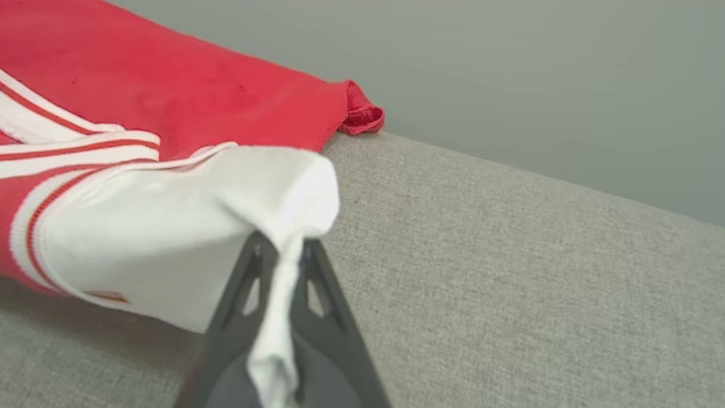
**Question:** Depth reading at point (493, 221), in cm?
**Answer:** 29.5

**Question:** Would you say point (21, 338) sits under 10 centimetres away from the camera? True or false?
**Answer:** False.

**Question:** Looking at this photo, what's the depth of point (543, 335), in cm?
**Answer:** 24.8

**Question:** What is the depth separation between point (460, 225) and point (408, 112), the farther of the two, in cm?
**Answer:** 28.0

